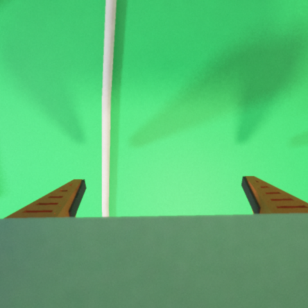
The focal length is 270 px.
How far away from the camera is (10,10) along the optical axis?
114mm

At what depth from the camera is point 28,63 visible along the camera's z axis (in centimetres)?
12.5

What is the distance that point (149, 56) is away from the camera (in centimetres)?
12.2

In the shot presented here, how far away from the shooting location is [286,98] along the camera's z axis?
5.11 inches

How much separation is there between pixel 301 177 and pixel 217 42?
0.094m

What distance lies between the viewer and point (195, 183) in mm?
158

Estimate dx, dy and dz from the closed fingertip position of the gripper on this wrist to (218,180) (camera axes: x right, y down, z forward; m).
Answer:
(0.033, 0.001, 0.020)

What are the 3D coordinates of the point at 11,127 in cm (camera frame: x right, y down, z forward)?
(-7.6, -1.4, 14.3)

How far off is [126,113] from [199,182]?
6.0 cm

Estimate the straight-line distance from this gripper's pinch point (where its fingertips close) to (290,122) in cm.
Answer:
7.3

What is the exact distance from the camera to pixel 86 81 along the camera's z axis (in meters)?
0.129

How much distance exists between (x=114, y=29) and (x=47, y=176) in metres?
0.093

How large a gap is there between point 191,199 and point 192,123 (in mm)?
52

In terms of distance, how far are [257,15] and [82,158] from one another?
0.112 metres

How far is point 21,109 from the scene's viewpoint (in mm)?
138

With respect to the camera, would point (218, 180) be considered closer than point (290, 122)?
No

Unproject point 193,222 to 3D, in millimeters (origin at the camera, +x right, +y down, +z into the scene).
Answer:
(11, 19, 73)

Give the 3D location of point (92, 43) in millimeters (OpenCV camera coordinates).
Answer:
(-28, -50, 120)

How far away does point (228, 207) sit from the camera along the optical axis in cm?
16.7

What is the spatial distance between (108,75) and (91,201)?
82mm

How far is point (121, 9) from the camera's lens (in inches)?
4.43
